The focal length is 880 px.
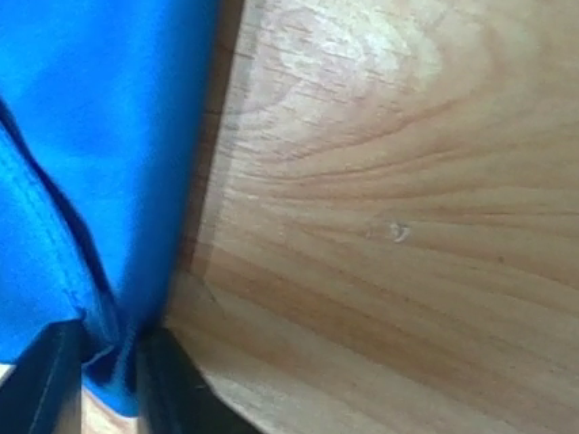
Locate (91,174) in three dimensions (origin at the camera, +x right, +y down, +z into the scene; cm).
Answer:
(-3.1, -0.7, 13.4)

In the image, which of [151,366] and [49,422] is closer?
[49,422]

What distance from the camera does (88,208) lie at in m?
0.136

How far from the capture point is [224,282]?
14.0 centimetres

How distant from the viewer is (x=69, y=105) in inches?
5.18

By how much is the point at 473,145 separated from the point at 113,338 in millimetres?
64

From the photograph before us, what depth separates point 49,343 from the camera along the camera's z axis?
12.6cm

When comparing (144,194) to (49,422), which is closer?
(49,422)

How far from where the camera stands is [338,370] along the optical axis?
13.8cm

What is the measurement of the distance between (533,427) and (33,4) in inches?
3.72

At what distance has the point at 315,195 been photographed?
0.128 m

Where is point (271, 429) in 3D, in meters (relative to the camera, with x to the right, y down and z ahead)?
(-0.003, 0.035, 0.148)

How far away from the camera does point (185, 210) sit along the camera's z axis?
13.7 centimetres

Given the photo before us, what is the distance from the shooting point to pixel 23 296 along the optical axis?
147mm

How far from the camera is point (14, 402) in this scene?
100 mm

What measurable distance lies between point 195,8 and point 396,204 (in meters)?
0.038

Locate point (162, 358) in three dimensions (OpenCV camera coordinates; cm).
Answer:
(-1.8, 2.0, 12.0)

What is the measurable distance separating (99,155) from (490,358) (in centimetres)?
6.3

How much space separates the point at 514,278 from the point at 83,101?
6.6 cm

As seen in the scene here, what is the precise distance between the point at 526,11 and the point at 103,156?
6.2 cm
